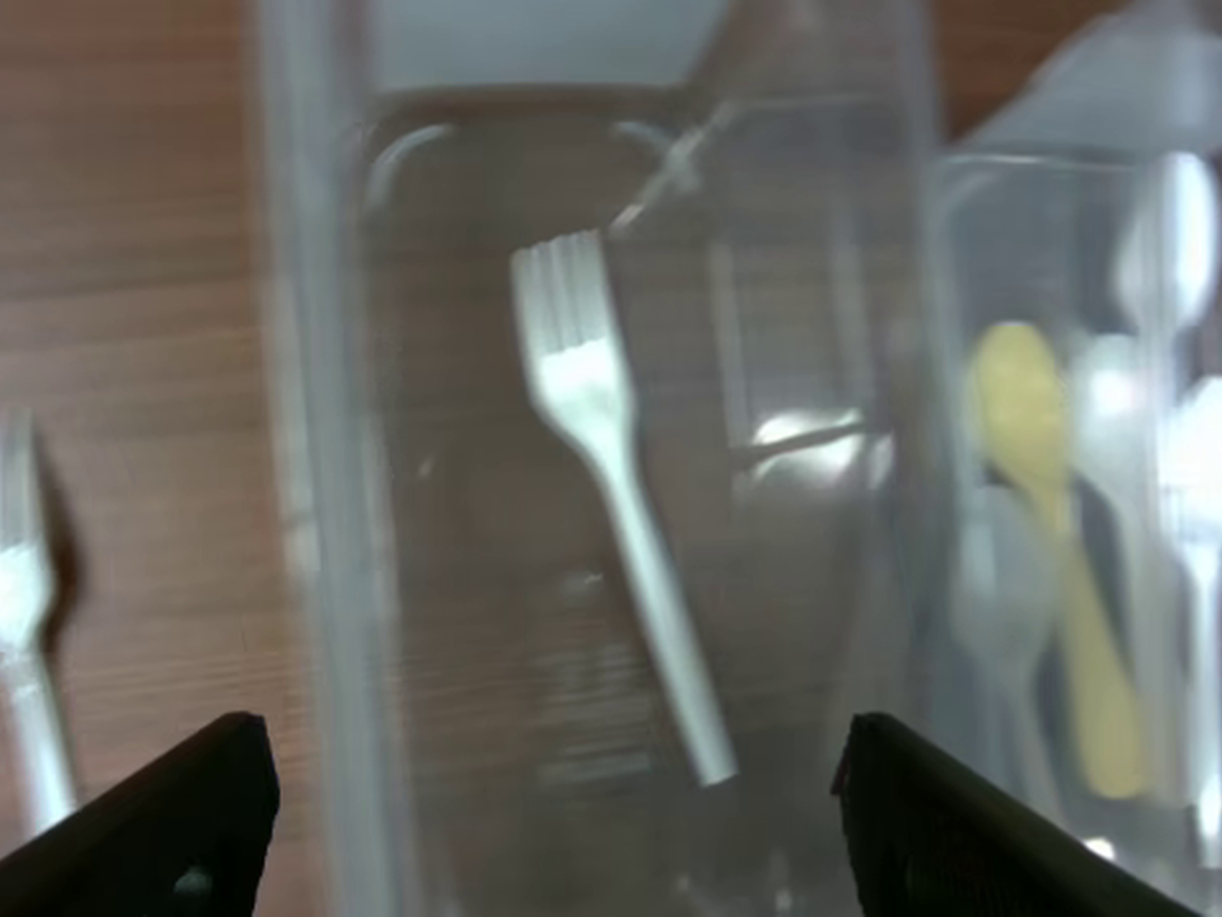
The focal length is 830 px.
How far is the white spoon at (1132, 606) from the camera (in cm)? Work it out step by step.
Real size: about 15.5 cm
Endpoints: (1103, 337), (1153, 791)
Size in the image = sqrt((1153 - 1103)^2 + (791 - 337)^2) = 457 px
Distance = focal length * real size / size in the image = 830 * 15.5 / 457 = 28.2 cm
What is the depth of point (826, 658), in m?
0.26
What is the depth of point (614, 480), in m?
0.25
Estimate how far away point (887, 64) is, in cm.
27.5
